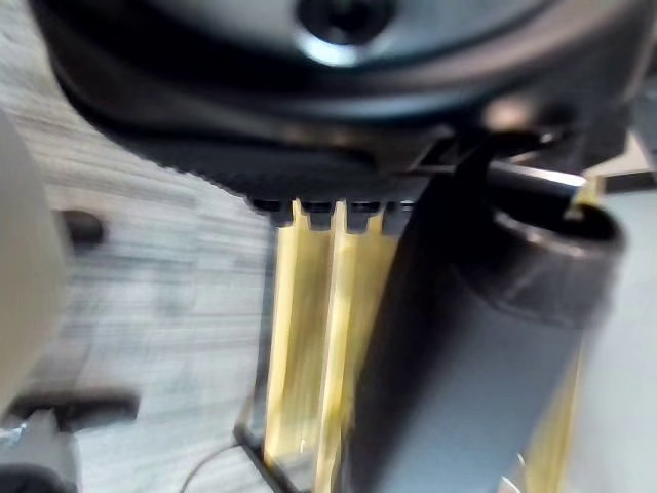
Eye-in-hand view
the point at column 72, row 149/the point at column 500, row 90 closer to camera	The point at column 500, row 90.
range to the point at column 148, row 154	5.6 centimetres.
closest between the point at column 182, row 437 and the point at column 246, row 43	The point at column 246, row 43.
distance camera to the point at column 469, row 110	4.3 centimetres.
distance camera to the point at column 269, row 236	67.0 centimetres.
